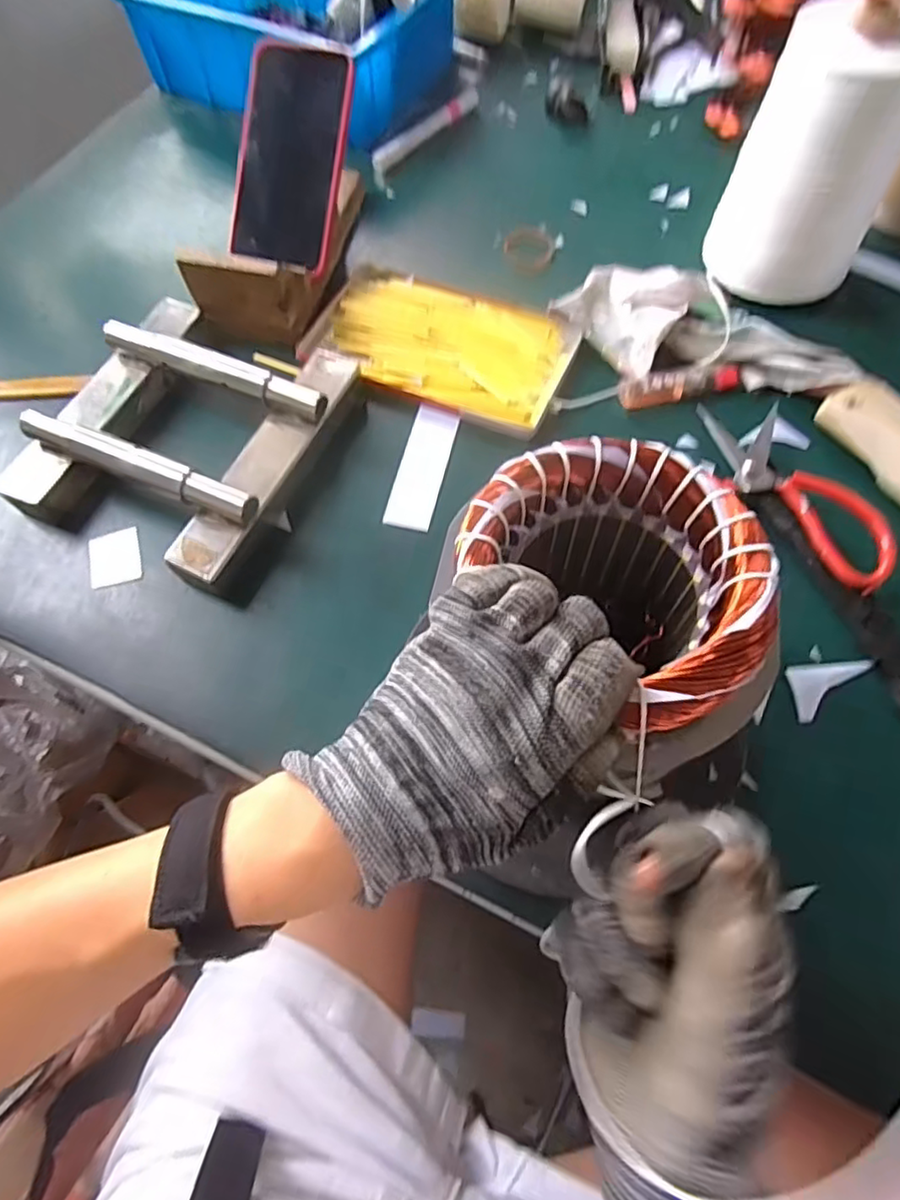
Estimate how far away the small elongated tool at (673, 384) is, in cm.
47.3
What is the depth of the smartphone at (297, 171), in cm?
50.4
